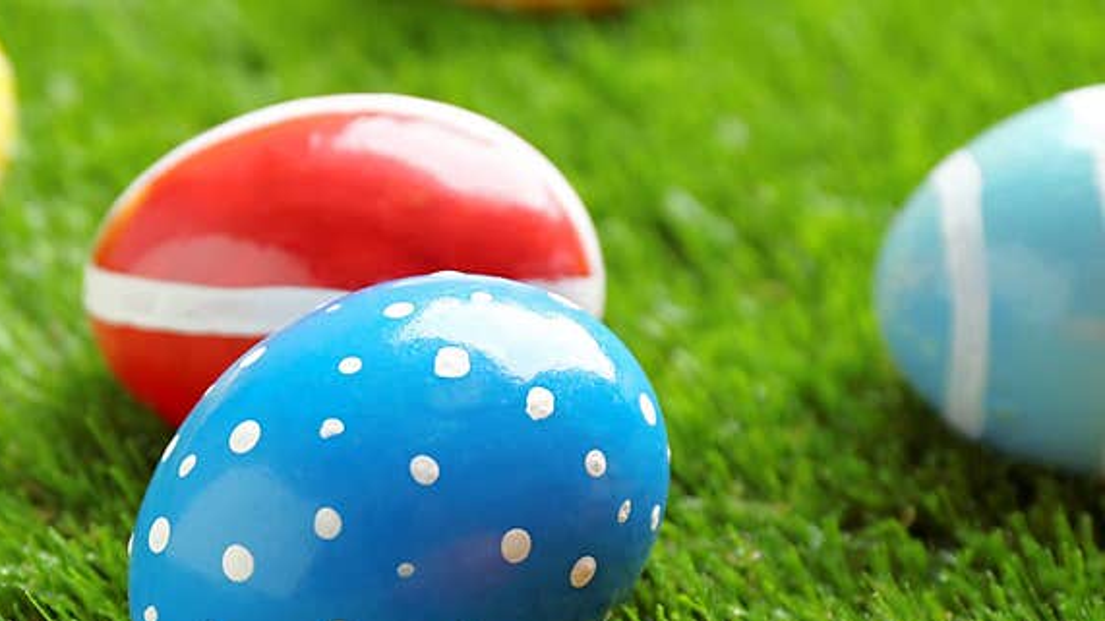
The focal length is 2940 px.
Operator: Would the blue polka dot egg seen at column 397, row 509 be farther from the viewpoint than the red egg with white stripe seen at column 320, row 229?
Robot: no
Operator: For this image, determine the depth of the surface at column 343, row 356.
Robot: 28.6 cm
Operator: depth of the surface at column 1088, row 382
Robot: 31.8 cm
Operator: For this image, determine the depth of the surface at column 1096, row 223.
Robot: 31.6 cm
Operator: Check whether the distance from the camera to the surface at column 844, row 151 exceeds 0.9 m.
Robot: no
